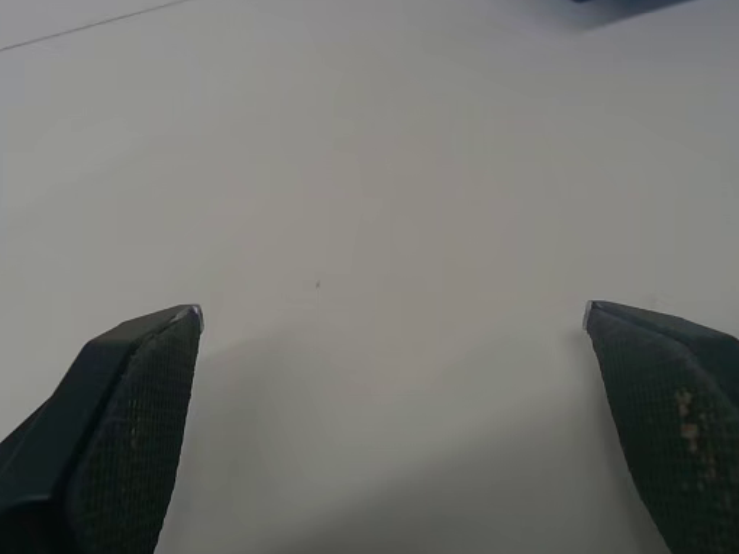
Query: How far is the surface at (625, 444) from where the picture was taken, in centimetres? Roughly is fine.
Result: Around 9 cm.
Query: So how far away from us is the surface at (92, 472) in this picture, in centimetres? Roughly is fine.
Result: Around 6 cm.
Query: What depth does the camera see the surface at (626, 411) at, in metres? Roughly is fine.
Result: Around 0.09 m.
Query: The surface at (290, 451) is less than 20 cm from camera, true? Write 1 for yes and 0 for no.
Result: 1
